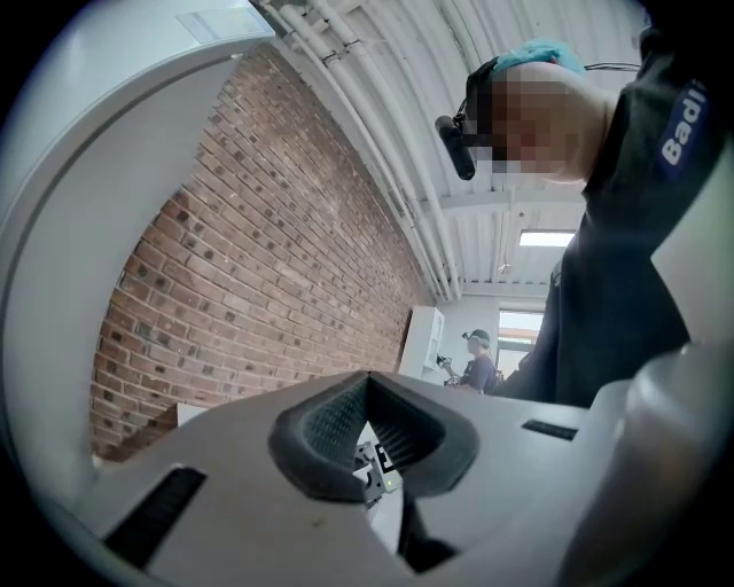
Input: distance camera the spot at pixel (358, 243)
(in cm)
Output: The depth is 116.3 centimeters.
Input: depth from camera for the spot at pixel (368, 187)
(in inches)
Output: Approximately 48.9 inches.
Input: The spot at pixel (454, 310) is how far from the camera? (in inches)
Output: 105.8 inches from the camera.
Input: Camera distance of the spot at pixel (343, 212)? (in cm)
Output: That's 102.6 centimeters.
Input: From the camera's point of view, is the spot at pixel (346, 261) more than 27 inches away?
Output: Yes
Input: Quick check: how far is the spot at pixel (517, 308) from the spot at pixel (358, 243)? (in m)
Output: Approximately 2.819 meters.
